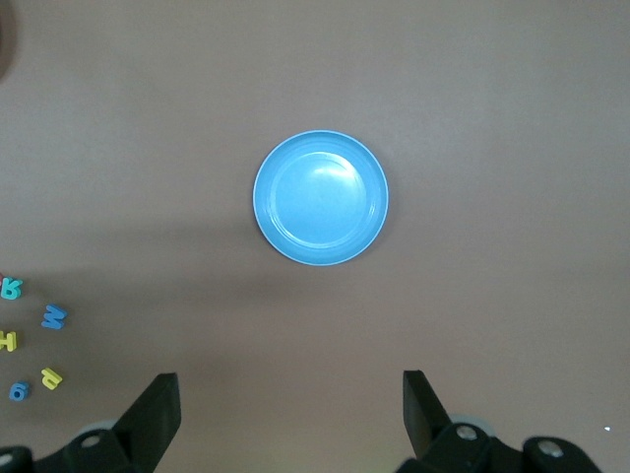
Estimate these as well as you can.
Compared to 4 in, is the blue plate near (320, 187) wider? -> Yes.
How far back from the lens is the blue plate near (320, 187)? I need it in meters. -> 0.570
